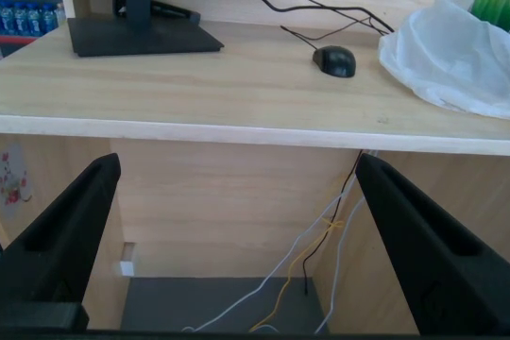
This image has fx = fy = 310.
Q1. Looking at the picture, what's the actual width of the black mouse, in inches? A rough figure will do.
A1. 2 inches

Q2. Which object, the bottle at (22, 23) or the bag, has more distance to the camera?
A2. the bottle

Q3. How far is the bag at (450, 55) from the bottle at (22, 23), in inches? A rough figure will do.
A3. 71 inches

